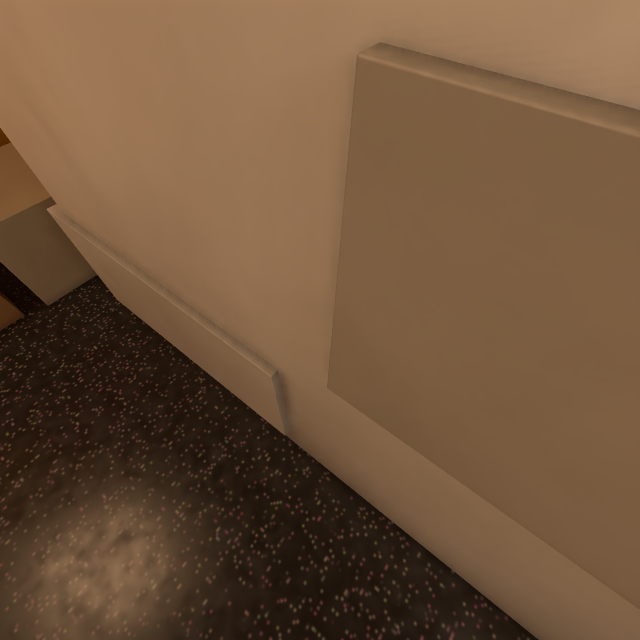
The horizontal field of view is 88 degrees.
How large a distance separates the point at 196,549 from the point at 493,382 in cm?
92.3

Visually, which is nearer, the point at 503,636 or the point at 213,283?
the point at 213,283

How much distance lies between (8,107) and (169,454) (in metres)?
0.866

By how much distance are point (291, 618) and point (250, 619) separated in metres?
0.095

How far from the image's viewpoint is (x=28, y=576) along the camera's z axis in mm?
807

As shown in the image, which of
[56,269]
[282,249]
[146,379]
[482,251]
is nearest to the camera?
[482,251]

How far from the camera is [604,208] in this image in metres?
0.132

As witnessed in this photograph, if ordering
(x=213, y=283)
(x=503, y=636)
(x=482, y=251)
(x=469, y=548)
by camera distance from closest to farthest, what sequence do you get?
(x=482, y=251), (x=213, y=283), (x=469, y=548), (x=503, y=636)

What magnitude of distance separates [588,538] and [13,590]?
1183 mm

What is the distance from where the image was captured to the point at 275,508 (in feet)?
2.951

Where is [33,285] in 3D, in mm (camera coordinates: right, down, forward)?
(-1034, -124, 1192)

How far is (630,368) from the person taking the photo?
169 millimetres

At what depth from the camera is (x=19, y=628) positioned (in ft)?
2.474

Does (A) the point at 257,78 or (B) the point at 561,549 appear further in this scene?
(B) the point at 561,549

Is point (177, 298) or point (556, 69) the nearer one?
point (556, 69)

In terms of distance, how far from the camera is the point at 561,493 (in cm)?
28.1

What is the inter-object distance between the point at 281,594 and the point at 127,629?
0.353m

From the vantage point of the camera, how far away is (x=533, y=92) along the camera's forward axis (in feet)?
0.421

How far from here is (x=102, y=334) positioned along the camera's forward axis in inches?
47.40

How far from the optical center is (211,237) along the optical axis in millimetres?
413

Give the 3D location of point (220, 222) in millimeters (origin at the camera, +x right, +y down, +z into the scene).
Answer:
(-112, -110, 373)

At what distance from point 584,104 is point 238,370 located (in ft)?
2.274

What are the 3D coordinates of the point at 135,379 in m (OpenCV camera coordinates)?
(-0.618, 0.199, 1.106)
